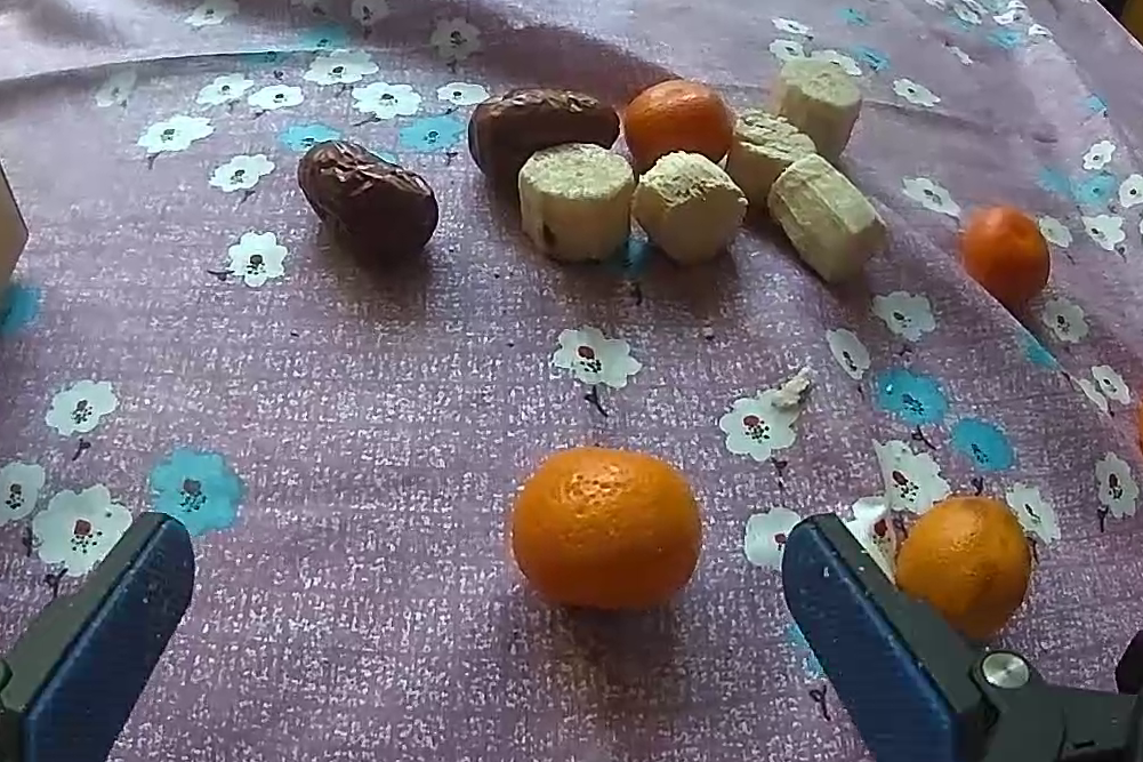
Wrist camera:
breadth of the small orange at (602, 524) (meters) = 0.04
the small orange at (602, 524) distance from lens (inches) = 5
